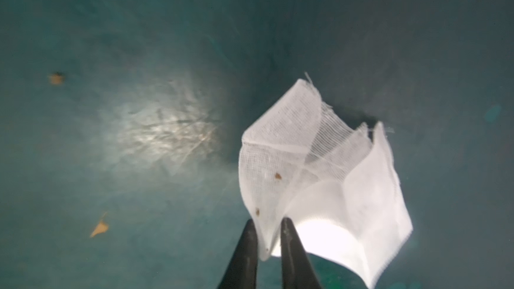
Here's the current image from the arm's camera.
Follow the gripper's pointing line: does it get within 5 cm of the white wipe located at (305, 138)?
(A) No
(B) Yes

(B) Yes

How far past the fingertips, in the pointing direction, is the white wipe located at (305, 138)? Use cm. Roughly is fine.

3 cm

